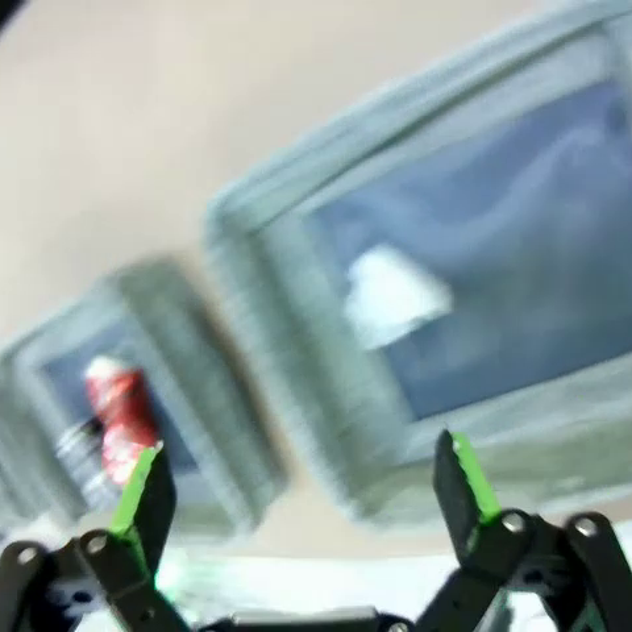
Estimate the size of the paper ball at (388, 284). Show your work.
Actual span ≈ 5.6 cm
Edges: (369, 249), (412, 329)
Span in pixels = √((412 - 369)² + (329 - 249)²) = 91 px
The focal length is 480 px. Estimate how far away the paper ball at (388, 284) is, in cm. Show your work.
Depth = focal length × actual span / span in pixels = 480 × 5.6 / 91 = 29.5 cm
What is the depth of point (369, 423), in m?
0.328
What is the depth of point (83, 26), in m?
0.317
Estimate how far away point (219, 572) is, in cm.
73.2
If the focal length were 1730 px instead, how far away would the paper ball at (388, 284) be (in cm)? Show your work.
Depth = focal length × actual span / span in pixels = 1730 × 5.6 / 91 = 106.5 cm
